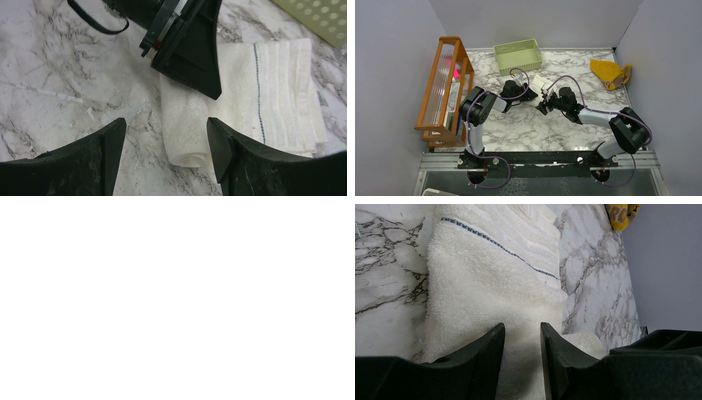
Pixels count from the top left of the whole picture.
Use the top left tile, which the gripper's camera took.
Q1. Where is the small sewn label seen at 322,98 left-right relative to the gripper fingers, and how far? I need it in cm. No need to be exact. Say it as you would aloud.
A1. twenty-two centimetres to the right

Q2. Along the approach axis, how far is the small sewn label seen at 322,98 ahead of the jaws? I need it in cm. No need to be exact. Say it as you would aloud.
A2. eight centimetres

Q3. Still short of the cream-white terry cloth towel seen at 269,94 after the jaws advance 3 centimetres straight ahead? Reply YES or NO.
A3. YES

Q4. With respect to the gripper, is the cream-white terry cloth towel seen at 269,94 located on the left or on the right?
A4. right

